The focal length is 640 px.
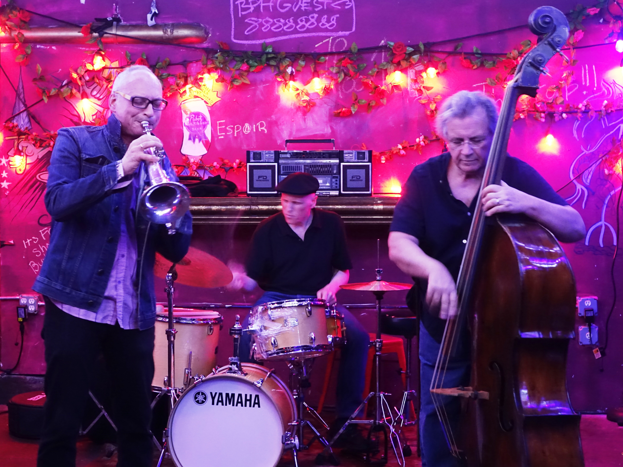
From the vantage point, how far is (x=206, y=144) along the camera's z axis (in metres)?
5.16

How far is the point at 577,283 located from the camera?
15.9 feet

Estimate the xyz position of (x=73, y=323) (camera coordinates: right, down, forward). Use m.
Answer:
(-0.81, 0.31, 2.21)

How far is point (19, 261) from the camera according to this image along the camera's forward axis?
17.1ft

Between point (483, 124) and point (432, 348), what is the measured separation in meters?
0.78

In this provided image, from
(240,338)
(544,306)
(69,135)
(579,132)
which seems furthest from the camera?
(579,132)

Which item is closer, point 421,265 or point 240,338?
point 421,265

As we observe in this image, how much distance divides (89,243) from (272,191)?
8.36ft

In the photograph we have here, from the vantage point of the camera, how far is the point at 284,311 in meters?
3.53

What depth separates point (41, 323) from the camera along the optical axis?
5.20m

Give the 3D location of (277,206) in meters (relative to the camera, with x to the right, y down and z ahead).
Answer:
(-0.25, -0.19, 4.72)

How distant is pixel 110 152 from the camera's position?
95.3 inches

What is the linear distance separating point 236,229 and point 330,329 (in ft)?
5.35

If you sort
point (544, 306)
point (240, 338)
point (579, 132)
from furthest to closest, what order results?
point (579, 132) → point (240, 338) → point (544, 306)

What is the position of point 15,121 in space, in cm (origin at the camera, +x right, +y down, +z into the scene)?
(-238, -90, 523)

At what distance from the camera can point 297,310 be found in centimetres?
353

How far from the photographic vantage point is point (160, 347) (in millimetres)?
3901

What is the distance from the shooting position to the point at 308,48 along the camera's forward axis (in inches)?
200

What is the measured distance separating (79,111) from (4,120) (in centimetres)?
62

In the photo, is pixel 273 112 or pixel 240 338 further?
pixel 273 112

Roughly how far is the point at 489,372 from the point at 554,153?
11.4ft

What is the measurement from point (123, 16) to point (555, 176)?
11.9 feet

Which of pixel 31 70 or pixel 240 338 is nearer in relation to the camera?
pixel 240 338
